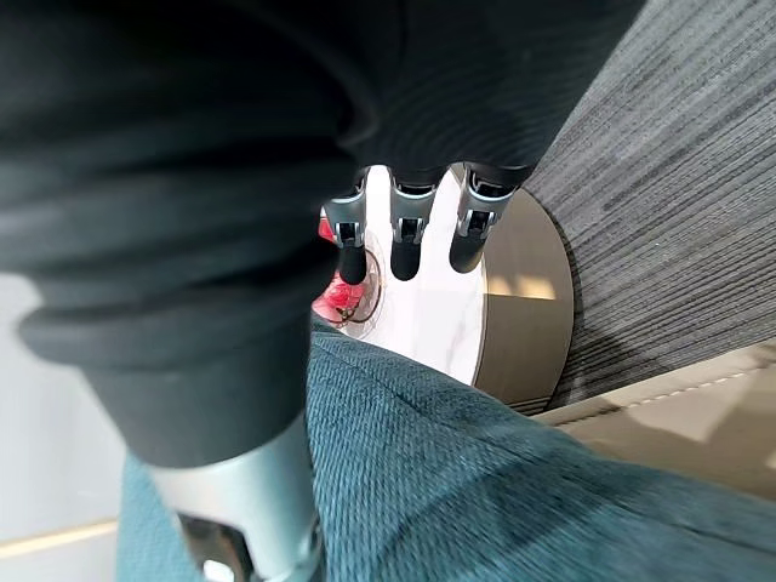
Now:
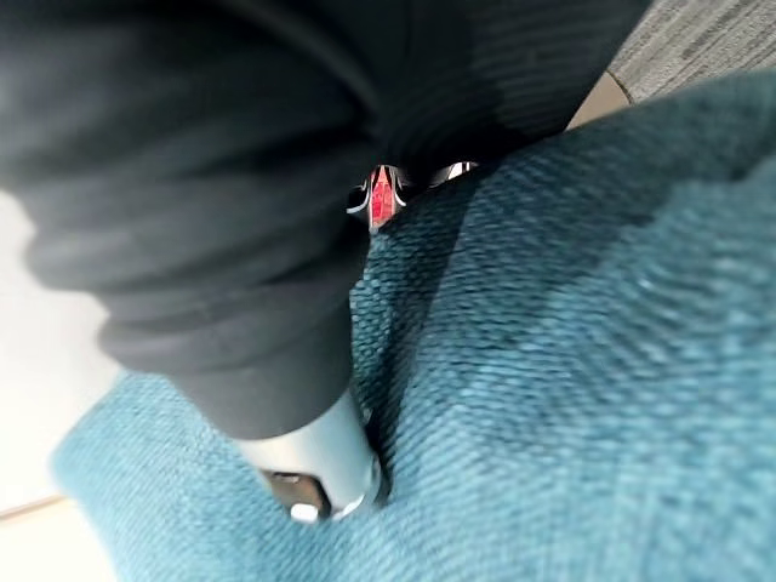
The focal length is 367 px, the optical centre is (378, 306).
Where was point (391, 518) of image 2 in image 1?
out of view
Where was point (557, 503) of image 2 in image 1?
out of view
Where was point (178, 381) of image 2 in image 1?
on the gripper
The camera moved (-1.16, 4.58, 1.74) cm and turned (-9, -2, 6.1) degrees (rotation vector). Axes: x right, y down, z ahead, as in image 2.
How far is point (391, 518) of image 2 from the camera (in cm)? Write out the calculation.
In image 1: out of view, so can't triangulate
Depth ≈ 9.4 cm
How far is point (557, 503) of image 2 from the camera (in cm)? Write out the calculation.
In image 1: out of view, so can't triangulate
Depth ≈ 6.5 cm
